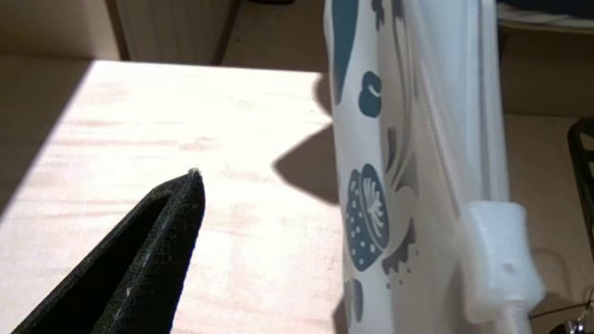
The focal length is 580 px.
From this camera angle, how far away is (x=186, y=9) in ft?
4.609

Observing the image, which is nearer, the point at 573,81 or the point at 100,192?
the point at 100,192

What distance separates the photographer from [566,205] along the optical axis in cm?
131.3

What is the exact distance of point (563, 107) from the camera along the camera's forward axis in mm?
1512

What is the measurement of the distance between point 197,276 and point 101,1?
220mm

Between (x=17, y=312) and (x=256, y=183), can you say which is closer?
(x=17, y=312)

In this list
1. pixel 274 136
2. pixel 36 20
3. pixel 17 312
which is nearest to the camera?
pixel 17 312

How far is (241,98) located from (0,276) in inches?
7.34

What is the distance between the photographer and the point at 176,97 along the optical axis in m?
0.414

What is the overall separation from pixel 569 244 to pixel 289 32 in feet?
3.562

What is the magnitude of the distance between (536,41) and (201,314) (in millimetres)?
1321

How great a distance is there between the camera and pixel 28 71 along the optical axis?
0.439m

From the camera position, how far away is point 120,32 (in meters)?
0.443

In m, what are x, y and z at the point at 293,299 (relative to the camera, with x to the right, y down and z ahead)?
(-0.002, 0.067, 0.289)

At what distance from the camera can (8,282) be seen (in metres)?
0.302

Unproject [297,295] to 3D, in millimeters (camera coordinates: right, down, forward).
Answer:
(0, 66, 291)

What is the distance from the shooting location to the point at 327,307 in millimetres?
285

